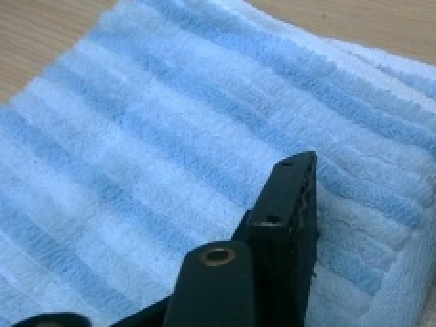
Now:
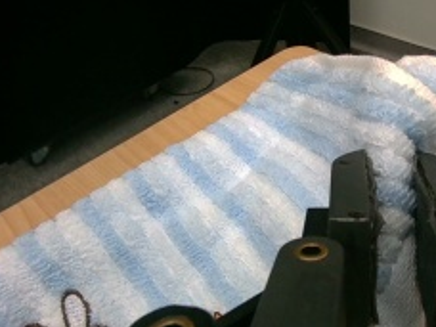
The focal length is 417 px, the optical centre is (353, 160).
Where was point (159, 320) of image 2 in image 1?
on the gripper
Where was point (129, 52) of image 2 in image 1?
out of view
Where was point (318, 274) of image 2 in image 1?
on the gripper
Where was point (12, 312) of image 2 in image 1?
out of view
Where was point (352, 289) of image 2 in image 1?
on the gripper
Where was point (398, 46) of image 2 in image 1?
out of view
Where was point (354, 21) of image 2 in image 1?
out of view
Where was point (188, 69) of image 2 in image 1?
out of view
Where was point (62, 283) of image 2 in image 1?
out of view
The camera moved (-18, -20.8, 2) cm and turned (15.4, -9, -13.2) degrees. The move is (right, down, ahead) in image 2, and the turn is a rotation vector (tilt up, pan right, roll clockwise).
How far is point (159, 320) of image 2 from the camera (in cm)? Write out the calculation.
Match in image 1: it moves with the camera, so can't triangulate
Depth ≈ 5.7 cm
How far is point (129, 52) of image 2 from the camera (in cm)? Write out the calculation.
Match in image 1: out of view, so can't triangulate
Depth ≈ 129.2 cm
